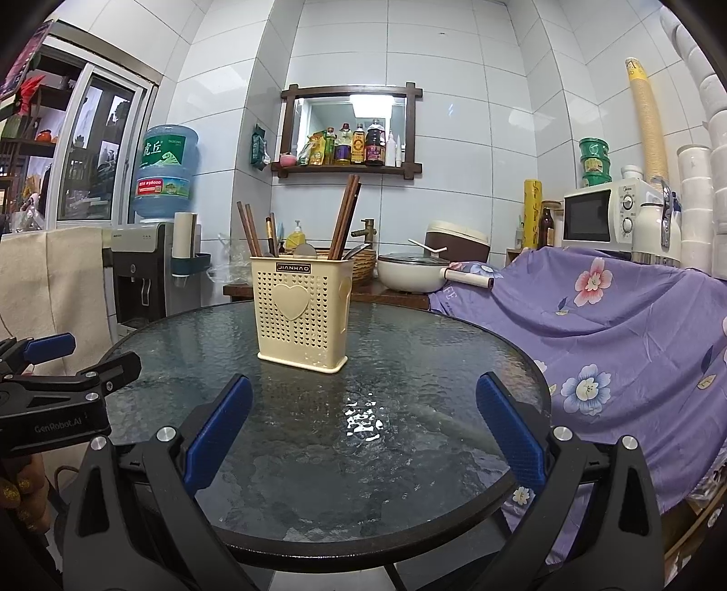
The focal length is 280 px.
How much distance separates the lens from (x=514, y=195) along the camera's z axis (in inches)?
51.47

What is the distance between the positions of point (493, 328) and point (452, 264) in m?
0.329

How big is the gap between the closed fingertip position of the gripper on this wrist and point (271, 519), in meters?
0.137

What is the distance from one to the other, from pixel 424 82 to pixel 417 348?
1501mm

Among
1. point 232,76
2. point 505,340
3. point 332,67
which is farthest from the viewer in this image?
point 332,67

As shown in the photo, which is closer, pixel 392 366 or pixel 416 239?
pixel 392 366

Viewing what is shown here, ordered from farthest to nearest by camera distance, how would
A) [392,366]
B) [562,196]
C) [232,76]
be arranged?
1. [562,196]
2. [232,76]
3. [392,366]

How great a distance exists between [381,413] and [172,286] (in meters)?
0.971

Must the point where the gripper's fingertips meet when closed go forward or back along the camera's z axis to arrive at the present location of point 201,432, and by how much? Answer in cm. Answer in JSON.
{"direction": "back", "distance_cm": 6.0}

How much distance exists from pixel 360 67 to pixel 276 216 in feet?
3.355

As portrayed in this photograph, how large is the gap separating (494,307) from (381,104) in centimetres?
121.2

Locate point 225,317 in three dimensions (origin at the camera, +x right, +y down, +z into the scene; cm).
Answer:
(-32.6, 5.7, 60.6)

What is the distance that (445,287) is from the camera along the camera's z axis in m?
0.996

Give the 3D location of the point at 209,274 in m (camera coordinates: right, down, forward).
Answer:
(-0.618, -0.076, 1.003)

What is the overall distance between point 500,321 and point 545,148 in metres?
1.089

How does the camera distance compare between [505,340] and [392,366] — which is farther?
[505,340]

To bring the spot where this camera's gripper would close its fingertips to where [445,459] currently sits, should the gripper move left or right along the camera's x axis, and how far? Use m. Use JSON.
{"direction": "right", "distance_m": 0.073}

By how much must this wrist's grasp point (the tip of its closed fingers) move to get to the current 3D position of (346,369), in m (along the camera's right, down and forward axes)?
(-0.026, 0.075, 0.270)

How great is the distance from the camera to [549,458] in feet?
0.187

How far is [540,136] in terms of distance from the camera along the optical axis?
3.826 feet

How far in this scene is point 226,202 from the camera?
1023 mm

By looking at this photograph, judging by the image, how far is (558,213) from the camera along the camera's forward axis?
99.8 centimetres

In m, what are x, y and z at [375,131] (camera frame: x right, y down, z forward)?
(0.063, -0.791, 1.204)

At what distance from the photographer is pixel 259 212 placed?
129.9cm

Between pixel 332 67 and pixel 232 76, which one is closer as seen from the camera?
pixel 232 76

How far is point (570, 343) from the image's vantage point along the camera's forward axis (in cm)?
59.7

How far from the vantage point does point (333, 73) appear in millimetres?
1251
